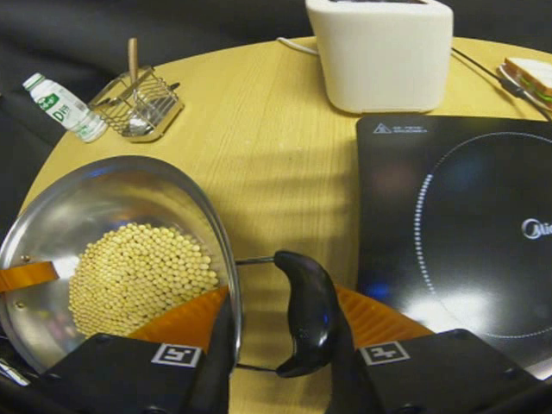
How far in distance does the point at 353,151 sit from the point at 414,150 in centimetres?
7.3

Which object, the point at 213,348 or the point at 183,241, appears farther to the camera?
the point at 183,241

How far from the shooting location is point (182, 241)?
0.648 feet

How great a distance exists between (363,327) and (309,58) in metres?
0.39

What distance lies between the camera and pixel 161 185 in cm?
17.3

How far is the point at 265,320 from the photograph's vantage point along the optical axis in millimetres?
177

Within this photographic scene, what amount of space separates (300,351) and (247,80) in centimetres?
36.7

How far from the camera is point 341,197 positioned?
21.4 centimetres

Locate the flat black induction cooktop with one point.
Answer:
(499, 232)

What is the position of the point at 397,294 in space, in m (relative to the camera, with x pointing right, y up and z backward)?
(0.068, -0.056, -0.126)

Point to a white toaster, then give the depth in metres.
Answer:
(380, 47), 0.160 metres

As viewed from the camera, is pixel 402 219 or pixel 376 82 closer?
pixel 402 219

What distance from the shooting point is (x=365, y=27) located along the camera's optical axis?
0.468 ft

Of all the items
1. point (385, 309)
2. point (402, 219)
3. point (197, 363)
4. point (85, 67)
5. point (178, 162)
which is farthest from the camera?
point (85, 67)

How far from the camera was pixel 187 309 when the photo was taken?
0.11 m

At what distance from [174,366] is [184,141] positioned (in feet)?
0.98

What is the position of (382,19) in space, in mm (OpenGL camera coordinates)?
(81, 159, -128)

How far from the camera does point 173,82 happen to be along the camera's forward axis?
0.39 metres

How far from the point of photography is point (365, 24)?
14.0 cm
